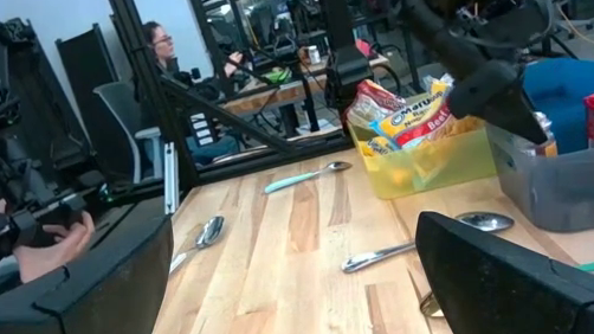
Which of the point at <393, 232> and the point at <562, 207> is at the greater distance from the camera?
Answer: point at <393, 232>
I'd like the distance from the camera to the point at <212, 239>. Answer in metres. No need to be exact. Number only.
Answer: 0.55
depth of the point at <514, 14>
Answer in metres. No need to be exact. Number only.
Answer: 0.40
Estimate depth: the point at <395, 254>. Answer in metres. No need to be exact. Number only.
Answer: 0.41
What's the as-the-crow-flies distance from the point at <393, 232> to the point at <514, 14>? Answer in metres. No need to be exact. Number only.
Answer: 0.26
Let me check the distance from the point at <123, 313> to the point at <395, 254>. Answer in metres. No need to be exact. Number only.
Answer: 0.37
